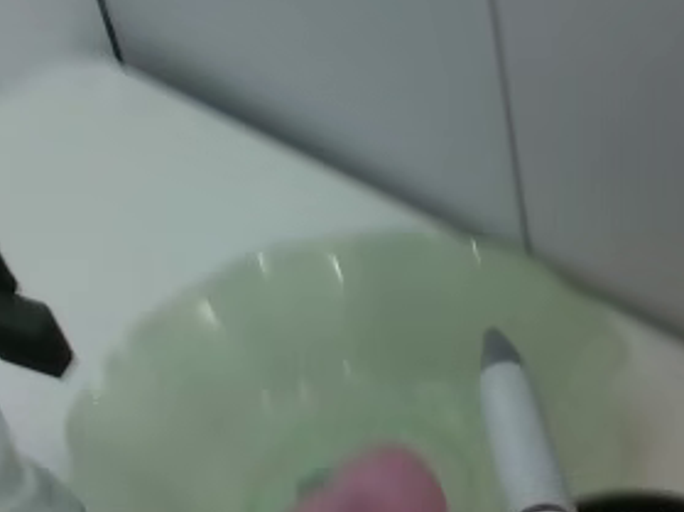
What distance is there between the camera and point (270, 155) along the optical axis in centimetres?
83.0

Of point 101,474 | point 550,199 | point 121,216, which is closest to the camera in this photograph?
point 101,474

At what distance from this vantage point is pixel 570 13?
59.5 centimetres

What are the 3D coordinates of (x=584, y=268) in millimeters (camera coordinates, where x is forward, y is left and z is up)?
(682, -110, -5)

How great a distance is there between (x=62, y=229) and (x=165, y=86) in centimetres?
18.7

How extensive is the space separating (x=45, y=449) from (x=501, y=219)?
24.0 centimetres

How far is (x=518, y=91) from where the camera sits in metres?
0.65

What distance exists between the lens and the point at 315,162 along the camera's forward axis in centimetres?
81.6

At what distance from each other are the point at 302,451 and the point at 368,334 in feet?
0.20

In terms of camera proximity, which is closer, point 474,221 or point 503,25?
point 503,25

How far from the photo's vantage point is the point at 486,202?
720mm

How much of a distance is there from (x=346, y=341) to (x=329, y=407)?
0.099 feet

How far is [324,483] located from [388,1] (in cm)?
25.7

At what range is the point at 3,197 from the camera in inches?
33.51

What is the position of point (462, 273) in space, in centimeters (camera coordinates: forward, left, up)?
(63.7, -5.1, -0.7)

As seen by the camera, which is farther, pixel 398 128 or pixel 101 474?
pixel 398 128

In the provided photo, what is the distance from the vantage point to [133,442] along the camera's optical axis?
0.61 metres

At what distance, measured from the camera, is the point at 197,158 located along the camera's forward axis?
84.5 cm

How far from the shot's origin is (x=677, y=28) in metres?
0.55

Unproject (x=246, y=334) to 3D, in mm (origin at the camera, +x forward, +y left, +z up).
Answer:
(646, 42, -34)

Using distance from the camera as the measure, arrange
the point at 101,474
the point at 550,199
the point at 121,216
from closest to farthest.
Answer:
the point at 101,474 < the point at 550,199 < the point at 121,216

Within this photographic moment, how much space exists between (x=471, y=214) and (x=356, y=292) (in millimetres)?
108
